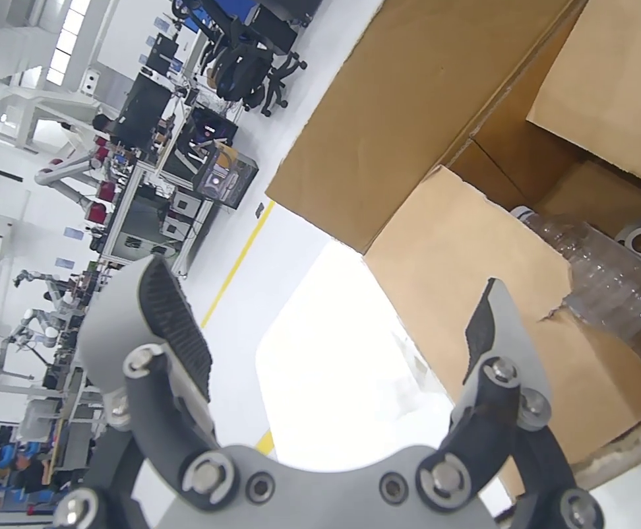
Pixel [411, 245] sits 0.28 m from the camera.
Weighing pixel [638, 144] against pixel [291, 343] for camera distance, the nearer is pixel [638, 144].
Of pixel [285, 96] and pixel [70, 241], the one sitting further away is pixel [70, 241].
Checking pixel [263, 24] against pixel [8, 86], the farther from the camera turns out to be pixel [8, 86].
Pixel [411, 245] lies at a distance from pixel [291, 343] of about 0.45 m.
